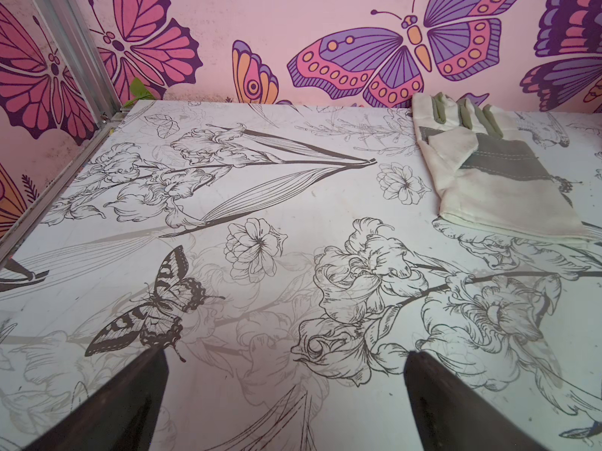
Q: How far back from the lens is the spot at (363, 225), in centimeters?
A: Estimated at 24.3 centimeters.
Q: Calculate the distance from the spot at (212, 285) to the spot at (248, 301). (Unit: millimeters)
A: Around 32 millimeters.
